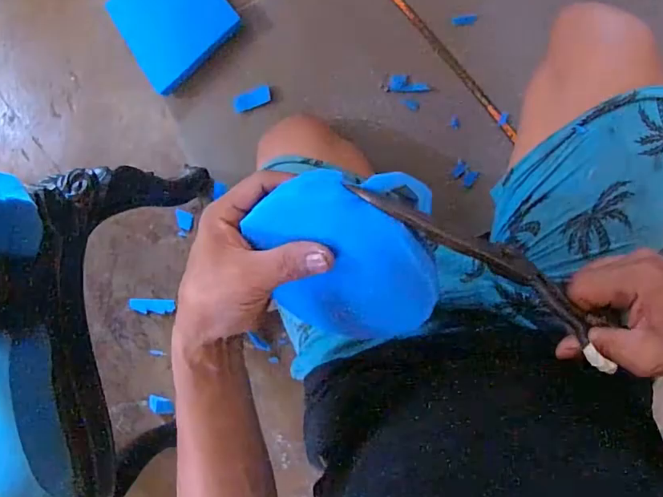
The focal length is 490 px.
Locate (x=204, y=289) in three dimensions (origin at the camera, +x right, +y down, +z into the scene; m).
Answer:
(-0.079, 0.026, 0.301)

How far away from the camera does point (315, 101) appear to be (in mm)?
682

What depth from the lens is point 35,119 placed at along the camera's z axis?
2.696 feet

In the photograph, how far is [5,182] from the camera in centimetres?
33.9

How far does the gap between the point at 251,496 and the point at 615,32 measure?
520 millimetres

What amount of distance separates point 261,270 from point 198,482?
186 mm

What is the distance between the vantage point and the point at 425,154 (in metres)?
0.671

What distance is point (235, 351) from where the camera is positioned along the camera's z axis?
0.352 meters

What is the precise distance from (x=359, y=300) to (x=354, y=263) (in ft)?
0.114

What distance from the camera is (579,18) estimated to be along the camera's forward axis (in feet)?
1.259

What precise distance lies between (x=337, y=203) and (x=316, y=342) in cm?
24.6

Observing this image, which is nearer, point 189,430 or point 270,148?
point 189,430

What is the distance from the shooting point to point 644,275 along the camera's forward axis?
0.256m

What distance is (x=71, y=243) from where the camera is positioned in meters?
0.416

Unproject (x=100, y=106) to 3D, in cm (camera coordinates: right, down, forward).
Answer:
(-41.5, -24.5, 78.3)

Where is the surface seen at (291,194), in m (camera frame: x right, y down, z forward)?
(-0.023, -0.031, 0.278)

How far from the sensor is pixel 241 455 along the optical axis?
0.348 metres

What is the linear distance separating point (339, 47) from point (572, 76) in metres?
0.368

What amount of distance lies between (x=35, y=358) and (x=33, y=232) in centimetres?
10.9
